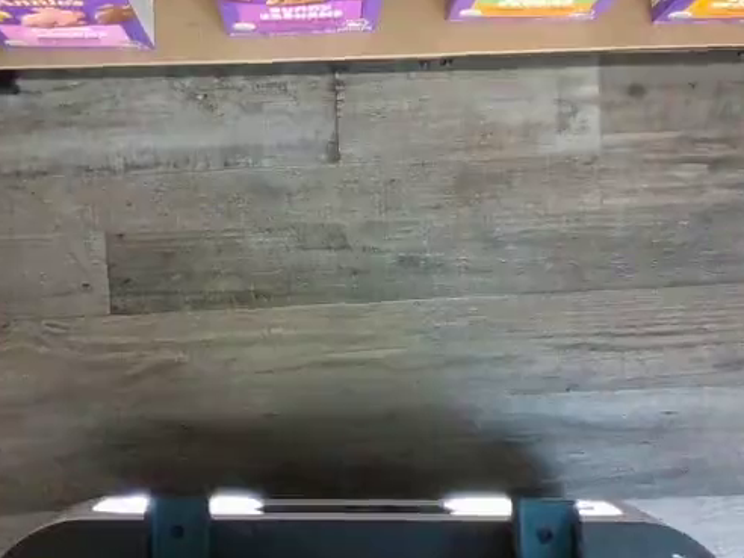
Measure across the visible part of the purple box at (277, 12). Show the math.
Physical size ≈ 13.7 cm
Edges: (221, 12), (378, 12)
Apparent size = 378 - 221 = 157 px
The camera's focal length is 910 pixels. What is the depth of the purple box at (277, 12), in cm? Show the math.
Distance from the camera = focal length · physical size / apparent size = 910 · 13.7 / 157 = 79.4 cm
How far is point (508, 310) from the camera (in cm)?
92.6
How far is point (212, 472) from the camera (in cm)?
93.1
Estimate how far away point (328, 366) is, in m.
0.93
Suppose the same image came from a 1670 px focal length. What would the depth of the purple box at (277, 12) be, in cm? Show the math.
Distance from the camera = focal length · physical size / apparent size = 1670 · 13.7 / 157 = 145.7 cm
